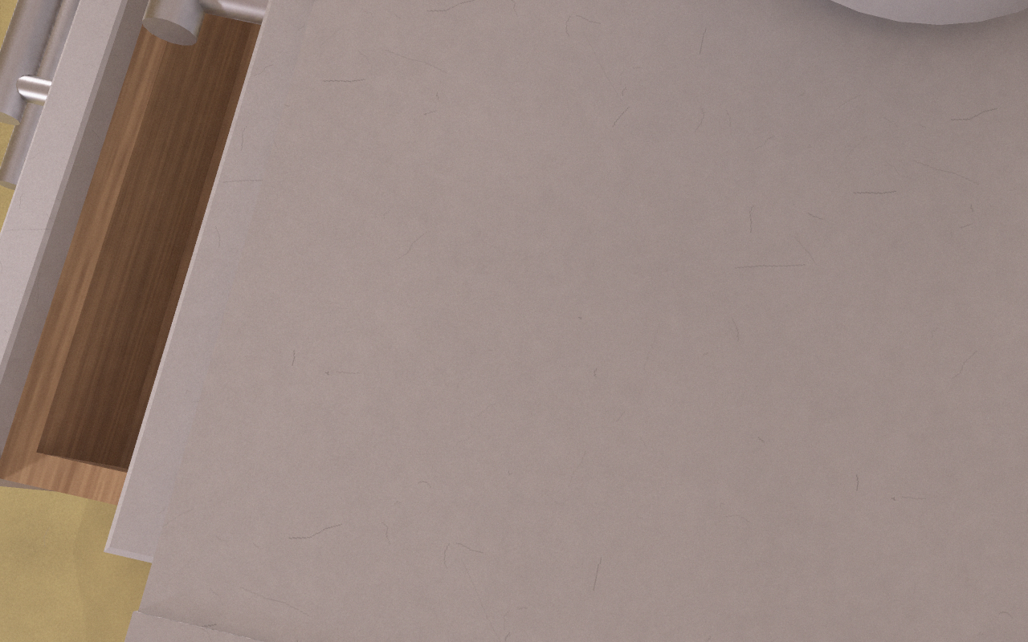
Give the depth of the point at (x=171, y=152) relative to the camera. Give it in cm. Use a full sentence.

The photo places the point at (x=171, y=152) at a depth of 28.8 centimeters.

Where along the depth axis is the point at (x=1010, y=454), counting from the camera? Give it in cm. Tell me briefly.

The point at (x=1010, y=454) is at a depth of 14.2 centimeters.

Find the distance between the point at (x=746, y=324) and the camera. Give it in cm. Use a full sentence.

Looking through the camera, the point at (x=746, y=324) is about 14.6 centimeters away.

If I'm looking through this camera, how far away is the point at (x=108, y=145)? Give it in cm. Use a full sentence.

The point at (x=108, y=145) has a depth from the camera of 26.4 centimeters.

